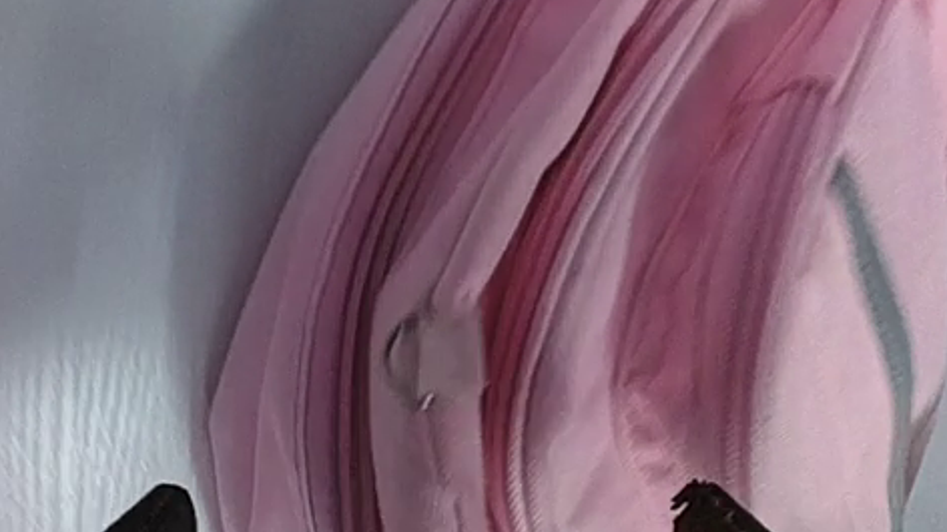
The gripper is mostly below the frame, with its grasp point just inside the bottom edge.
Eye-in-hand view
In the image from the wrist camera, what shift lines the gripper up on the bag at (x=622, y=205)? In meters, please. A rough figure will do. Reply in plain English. Translate 0.03 m to the right and 0.03 m up.
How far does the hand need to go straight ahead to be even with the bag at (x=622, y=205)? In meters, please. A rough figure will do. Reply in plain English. It's 0.05 m.
